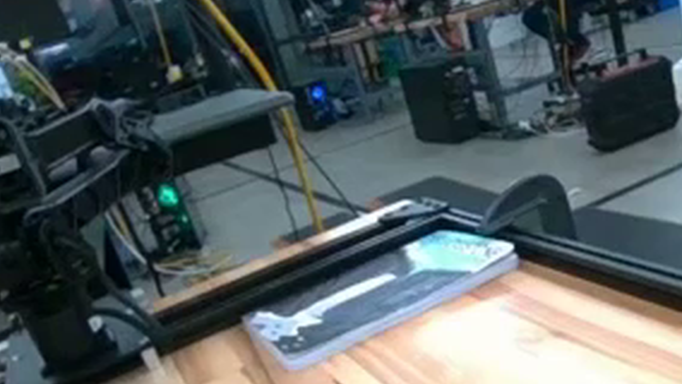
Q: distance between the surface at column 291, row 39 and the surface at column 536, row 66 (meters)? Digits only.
1.71

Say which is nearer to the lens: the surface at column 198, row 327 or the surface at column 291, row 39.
surface at column 198, row 327

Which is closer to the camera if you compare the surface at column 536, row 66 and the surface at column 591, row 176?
surface at column 591, row 176

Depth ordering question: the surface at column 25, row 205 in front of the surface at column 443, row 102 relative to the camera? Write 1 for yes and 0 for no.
1

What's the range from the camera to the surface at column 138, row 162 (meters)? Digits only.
0.69

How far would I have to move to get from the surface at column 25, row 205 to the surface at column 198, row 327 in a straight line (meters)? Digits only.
0.20

